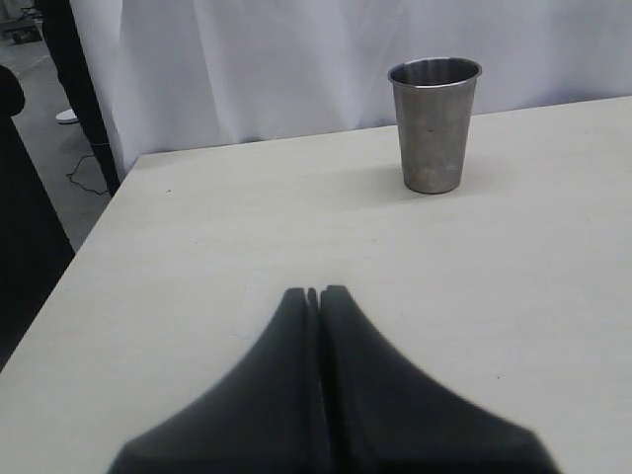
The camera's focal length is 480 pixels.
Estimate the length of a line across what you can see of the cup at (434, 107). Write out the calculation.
Physical size ≈ 14.5 cm
Edge pixels: (434, 58), (434, 193)
Size in the image = 193 - 58 = 135 px
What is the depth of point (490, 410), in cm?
30.1
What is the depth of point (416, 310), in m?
0.379
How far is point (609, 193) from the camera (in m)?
0.485
